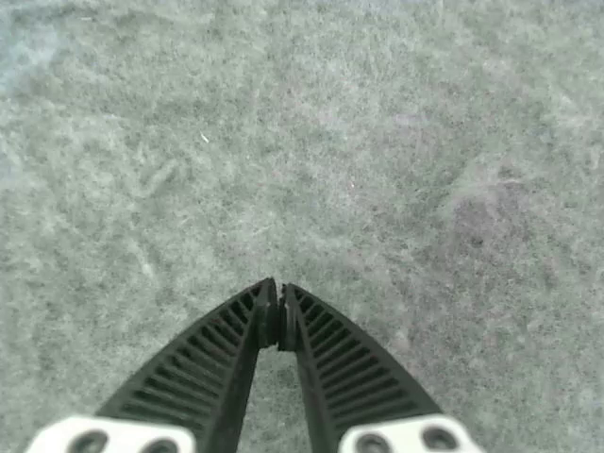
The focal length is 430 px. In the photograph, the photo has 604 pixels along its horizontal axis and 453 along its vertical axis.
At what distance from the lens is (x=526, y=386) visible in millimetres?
148

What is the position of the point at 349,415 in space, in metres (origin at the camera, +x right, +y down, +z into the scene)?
(0.009, 0.035, 0.079)

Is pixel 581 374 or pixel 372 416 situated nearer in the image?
pixel 372 416

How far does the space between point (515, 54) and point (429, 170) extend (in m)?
0.061

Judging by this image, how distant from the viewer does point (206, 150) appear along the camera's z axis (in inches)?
5.68

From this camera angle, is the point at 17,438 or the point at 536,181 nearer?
the point at 17,438

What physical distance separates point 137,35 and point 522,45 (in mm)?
145

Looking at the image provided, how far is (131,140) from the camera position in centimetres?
14.1

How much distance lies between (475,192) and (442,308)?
44 millimetres

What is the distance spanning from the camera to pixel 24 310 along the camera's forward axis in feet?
0.422

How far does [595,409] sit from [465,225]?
0.261 feet

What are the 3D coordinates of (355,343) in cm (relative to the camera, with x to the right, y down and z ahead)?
(1.4, 2.9, 10.1)

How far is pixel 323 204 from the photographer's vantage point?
14.7cm

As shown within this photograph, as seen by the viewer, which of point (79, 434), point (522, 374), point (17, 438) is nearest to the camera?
point (79, 434)

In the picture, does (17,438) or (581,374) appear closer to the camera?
(17,438)

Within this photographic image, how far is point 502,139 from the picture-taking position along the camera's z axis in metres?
0.162

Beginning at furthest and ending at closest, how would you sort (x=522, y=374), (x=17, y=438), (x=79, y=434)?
(x=522, y=374), (x=17, y=438), (x=79, y=434)

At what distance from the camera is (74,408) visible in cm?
12.6

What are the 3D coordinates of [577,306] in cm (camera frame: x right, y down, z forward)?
(10.1, 3.0, 15.6)

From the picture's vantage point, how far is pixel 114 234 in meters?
0.135

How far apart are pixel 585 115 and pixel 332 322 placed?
13.9 centimetres

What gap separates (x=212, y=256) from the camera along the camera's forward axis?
0.139 metres

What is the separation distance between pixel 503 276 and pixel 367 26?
4.11 inches
